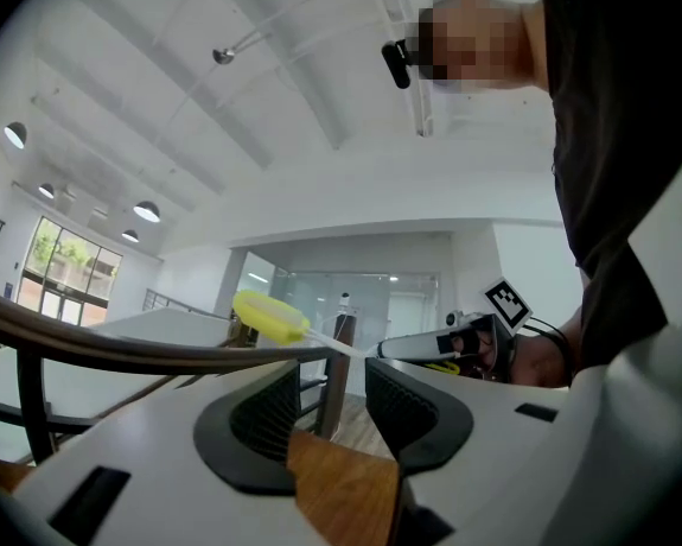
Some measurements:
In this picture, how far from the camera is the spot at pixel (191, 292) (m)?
3.105
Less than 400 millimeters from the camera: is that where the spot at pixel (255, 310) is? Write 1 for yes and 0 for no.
1
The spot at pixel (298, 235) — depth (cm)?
220.3
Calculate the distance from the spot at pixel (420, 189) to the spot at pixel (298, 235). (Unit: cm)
150.5
